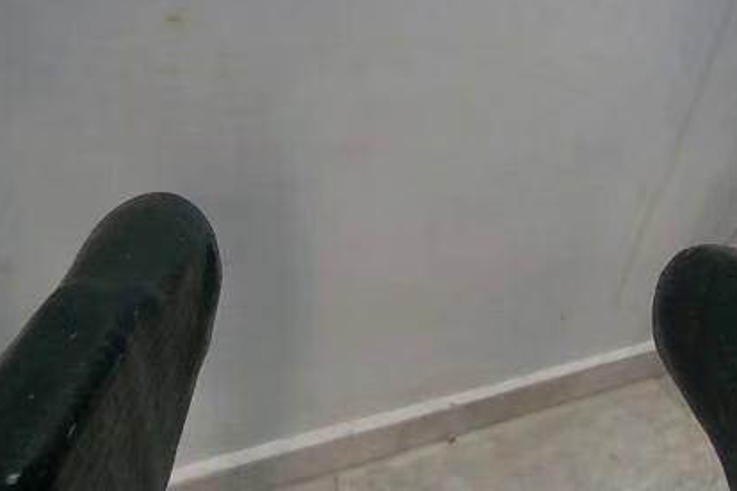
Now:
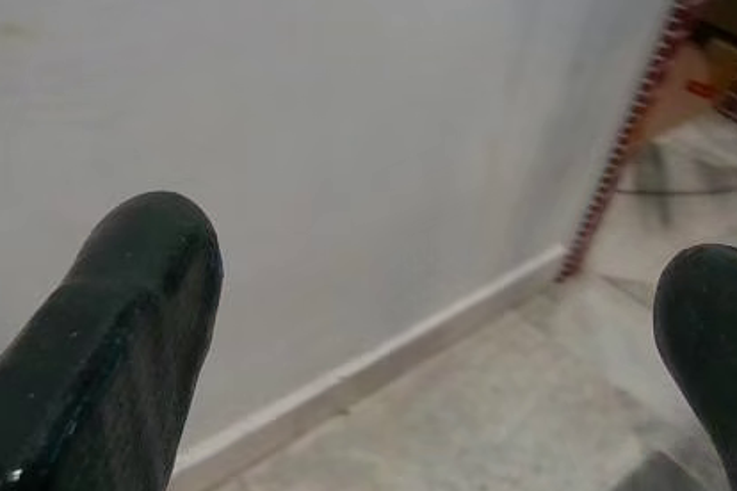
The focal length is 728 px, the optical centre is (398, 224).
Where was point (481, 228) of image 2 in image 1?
[626, 284]
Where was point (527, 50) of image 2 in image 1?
[698, 104]
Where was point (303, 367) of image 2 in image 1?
[414, 384]
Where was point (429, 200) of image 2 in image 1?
[568, 242]
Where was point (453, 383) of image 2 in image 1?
[570, 439]
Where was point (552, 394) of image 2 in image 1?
[678, 478]
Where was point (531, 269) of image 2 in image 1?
hidden
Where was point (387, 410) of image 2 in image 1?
[494, 448]
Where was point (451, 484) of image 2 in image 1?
out of view
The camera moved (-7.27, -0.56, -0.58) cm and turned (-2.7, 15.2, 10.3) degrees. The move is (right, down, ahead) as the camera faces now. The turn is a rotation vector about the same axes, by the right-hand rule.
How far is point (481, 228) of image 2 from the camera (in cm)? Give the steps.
Same point in image 1: (626, 284)
Lens distortion: small
Corrected for the turn = (626, 284) rotated by (2.7, -15.2, -10.3) degrees = (430, 225)
Parallax in x = 430 − 481 = -51 px
Pixels from centre = 430 − 398 = 32 px
Depth = (focal length × move right − pixels from centre × move ahead) ÷ parallax = (728 × (-7.27) − 32 × (-0.58)) ÷ (-51) = (-5292.56 − (-18.56)) ÷ (-51) = -5274 ÷ (-51) = 103.4 cm
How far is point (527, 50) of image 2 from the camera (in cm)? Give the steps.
Same point in image 1: (698, 104)
Lens distortion: small
Corrected for the turn = (698, 104) rotated by (2.7, -15.2, -10.3) degrees = (466, 45)
Parallax in x = 466 − 527 = -61 px
Pixels from centre = 466 − 398 = 68 px
Depth = (focal length × move right − pixels from centre × move ahead) ÷ parallax = (728 × (-7.27) − 68 × (-0.58)) ÷ (-61) = (-5292.56 − (-39.44)) ÷ (-61) = -5253.12 ÷ (-61) = 86.1 cm
